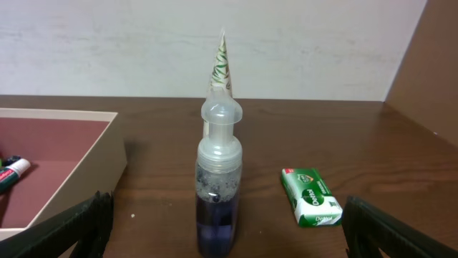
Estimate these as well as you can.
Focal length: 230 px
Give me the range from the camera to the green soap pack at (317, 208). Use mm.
Approximately 283 millimetres.

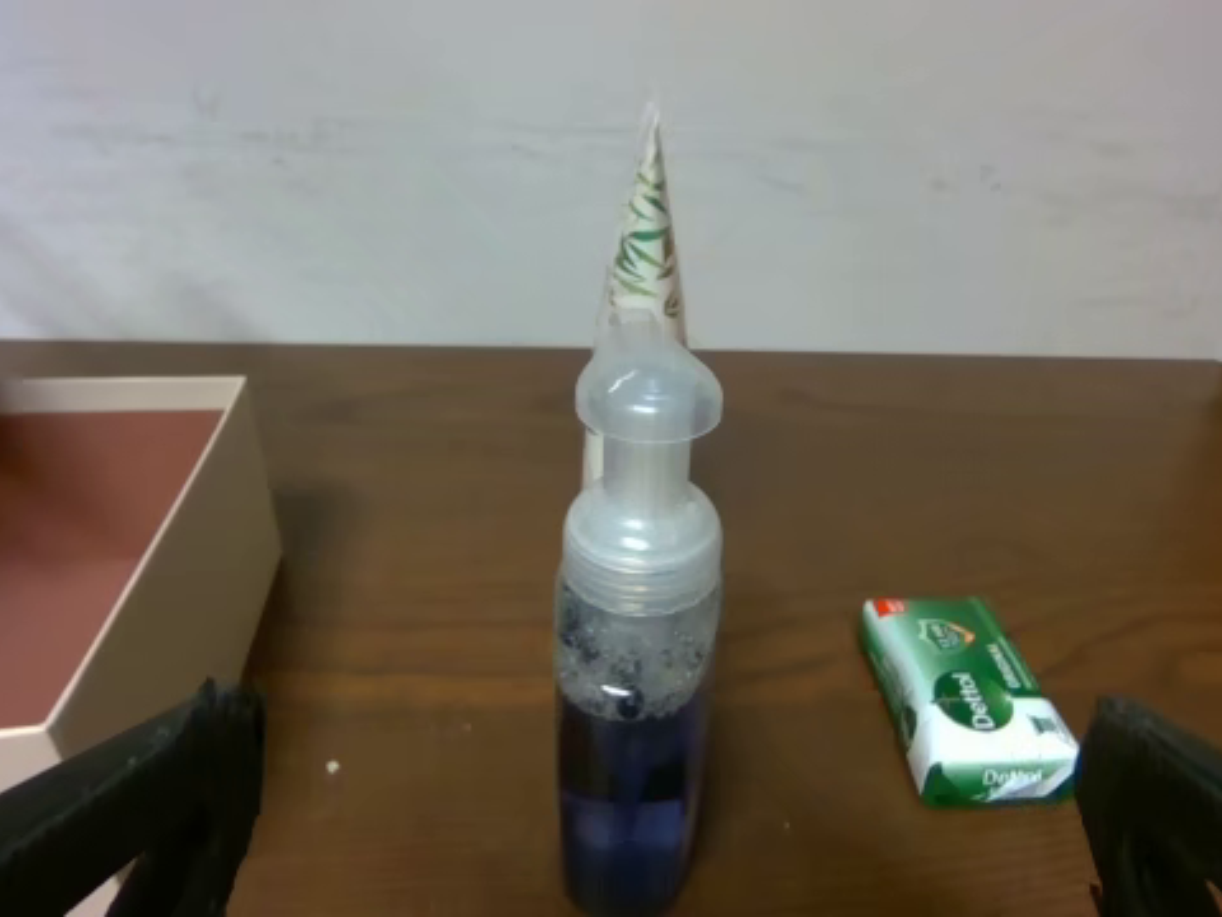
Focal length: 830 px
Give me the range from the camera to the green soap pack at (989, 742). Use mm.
Approximately 281 millimetres.

